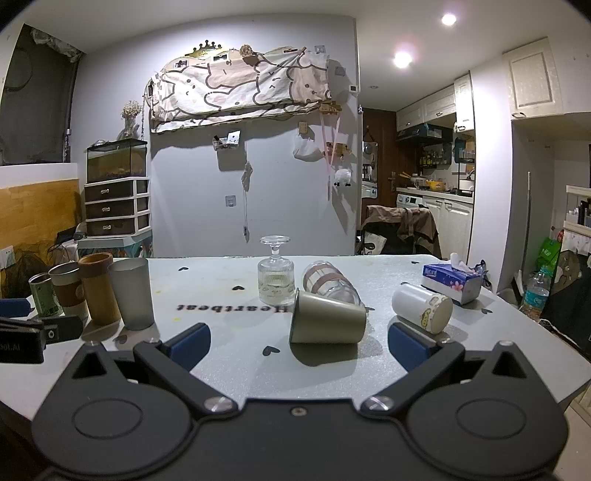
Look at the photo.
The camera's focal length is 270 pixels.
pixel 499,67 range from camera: 1.132 m
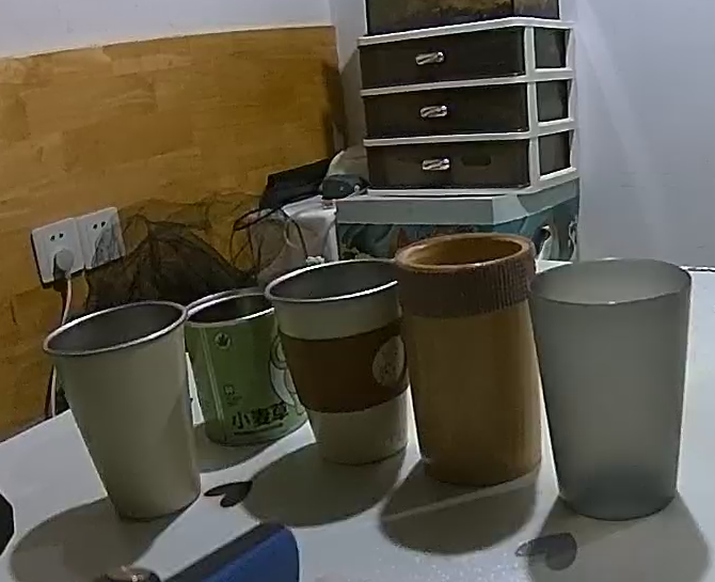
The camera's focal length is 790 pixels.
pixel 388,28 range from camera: 1.374 m
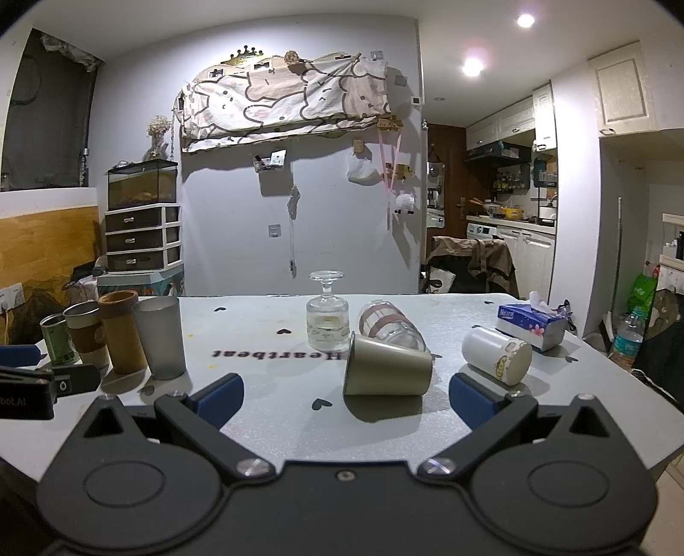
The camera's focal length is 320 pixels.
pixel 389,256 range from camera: 1.409 m
